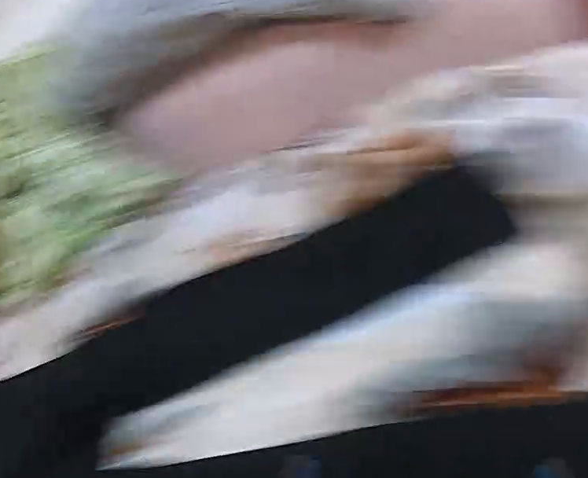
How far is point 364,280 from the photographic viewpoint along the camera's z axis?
29.2cm

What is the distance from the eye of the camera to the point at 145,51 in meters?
0.60

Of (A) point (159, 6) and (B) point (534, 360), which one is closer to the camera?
(B) point (534, 360)

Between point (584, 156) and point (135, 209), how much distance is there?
21.64 inches

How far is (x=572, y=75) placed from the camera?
0.43m

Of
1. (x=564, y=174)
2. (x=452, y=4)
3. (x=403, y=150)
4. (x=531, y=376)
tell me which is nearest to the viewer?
(x=531, y=376)

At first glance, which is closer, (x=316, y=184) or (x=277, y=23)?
(x=316, y=184)

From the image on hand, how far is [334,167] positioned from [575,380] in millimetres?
318

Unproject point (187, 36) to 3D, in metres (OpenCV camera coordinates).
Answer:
(-0.150, -0.265, 0.585)

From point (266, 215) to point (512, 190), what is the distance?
230 millimetres

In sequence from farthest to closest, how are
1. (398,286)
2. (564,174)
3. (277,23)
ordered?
1. (277,23)
2. (398,286)
3. (564,174)

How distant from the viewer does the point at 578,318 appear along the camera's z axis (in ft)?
0.67

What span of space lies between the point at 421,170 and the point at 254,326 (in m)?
0.18

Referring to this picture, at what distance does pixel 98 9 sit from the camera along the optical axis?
597 millimetres

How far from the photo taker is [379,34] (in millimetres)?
558

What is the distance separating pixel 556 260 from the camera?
241 millimetres

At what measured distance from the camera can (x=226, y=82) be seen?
2.066ft

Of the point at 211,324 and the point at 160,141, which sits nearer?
the point at 211,324

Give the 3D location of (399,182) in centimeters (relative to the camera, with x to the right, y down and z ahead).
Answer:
(8.3, -4.6, 38.3)

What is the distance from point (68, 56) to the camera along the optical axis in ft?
2.05

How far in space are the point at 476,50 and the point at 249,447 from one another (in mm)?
510

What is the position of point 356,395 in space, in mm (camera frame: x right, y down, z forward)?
(31, 80, 239)

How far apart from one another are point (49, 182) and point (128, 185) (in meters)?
0.13
